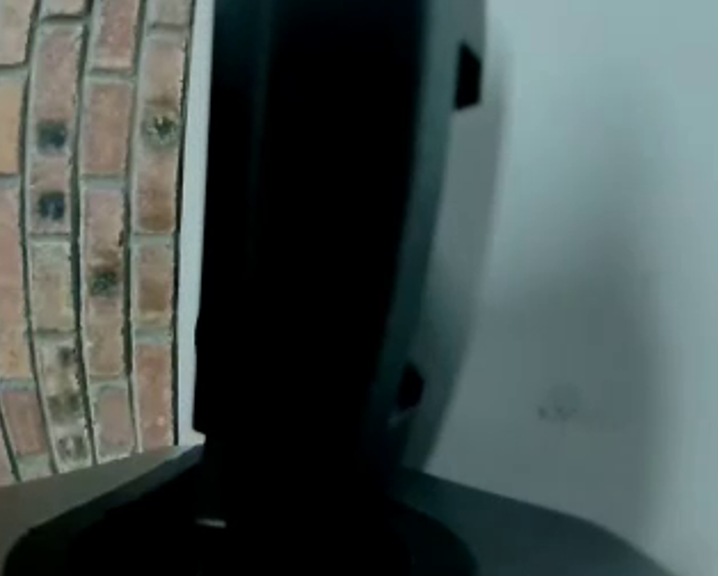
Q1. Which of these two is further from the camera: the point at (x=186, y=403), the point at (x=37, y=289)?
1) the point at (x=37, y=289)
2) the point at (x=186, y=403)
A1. 2) the point at (x=186, y=403)

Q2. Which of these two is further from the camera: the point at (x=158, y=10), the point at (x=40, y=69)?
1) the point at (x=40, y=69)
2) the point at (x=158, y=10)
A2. 2) the point at (x=158, y=10)

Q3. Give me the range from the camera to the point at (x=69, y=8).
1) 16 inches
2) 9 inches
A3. 2) 9 inches

